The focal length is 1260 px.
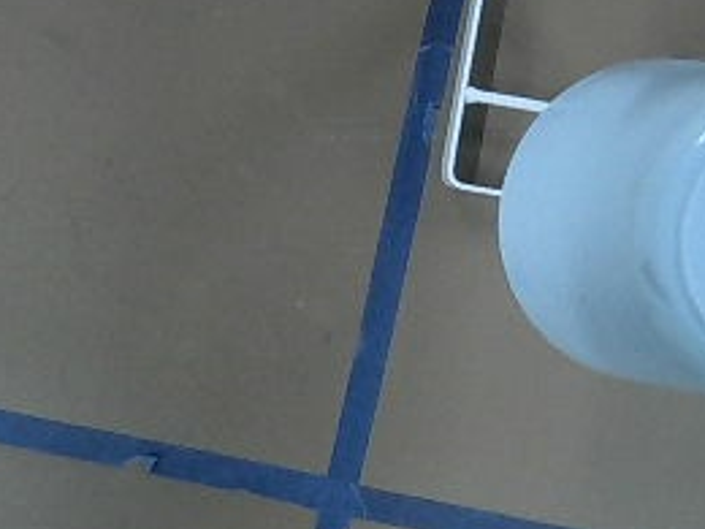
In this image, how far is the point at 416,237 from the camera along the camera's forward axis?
373 mm

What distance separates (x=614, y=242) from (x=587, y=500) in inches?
6.67

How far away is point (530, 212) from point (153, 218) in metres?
0.13

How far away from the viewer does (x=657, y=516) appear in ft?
1.26

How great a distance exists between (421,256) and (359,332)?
0.03m

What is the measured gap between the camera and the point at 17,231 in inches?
14.40

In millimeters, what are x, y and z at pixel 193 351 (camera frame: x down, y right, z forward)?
(26, -47, 371)

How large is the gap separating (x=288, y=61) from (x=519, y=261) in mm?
115

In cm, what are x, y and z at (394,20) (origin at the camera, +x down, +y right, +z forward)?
(-7.1, 1.2, 36.9)

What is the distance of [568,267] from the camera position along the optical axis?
0.843ft

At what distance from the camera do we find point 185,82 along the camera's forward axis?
0.37 meters

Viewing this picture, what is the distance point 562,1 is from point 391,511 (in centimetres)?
15.9

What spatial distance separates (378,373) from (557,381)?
54 millimetres

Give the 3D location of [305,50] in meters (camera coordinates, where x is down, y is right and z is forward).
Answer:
(-0.063, -0.014, 0.368)

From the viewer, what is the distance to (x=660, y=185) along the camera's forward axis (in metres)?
0.22

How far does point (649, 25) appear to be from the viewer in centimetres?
37.3

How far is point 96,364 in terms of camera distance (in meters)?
0.37

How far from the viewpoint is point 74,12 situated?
14.28 inches
